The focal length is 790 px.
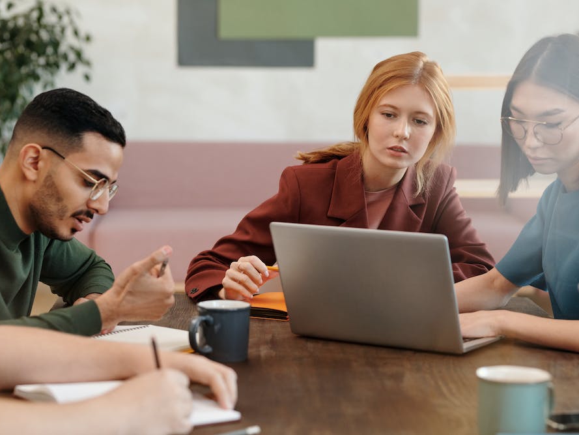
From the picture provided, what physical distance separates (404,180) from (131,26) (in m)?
2.92

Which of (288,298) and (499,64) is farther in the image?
(499,64)

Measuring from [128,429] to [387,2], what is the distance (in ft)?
12.8

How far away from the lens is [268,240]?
6.11 feet

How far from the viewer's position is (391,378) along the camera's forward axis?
3.62 ft

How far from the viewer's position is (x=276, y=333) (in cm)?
137

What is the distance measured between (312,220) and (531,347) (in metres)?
0.72

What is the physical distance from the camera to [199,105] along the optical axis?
14.7ft

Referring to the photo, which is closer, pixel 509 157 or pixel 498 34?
pixel 509 157

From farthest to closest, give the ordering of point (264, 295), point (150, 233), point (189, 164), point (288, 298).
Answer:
1. point (189, 164)
2. point (150, 233)
3. point (264, 295)
4. point (288, 298)

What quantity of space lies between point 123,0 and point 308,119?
1225 millimetres

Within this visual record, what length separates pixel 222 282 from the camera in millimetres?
1600

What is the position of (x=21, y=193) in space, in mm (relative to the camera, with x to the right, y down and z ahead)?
(-479, -43, 1418)

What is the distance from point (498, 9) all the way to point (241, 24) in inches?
57.0

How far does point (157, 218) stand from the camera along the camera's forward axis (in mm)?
3795

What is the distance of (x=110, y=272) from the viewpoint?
1.71 m

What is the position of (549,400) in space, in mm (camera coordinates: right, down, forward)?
(290, 204, 884)

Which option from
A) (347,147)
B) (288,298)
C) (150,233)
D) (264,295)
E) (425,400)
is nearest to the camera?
(425,400)

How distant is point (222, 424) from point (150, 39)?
3794mm

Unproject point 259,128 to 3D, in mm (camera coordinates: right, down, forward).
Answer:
(-170, -503, 4504)

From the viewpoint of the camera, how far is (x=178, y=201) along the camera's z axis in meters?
4.16

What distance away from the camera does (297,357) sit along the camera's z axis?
47.8 inches
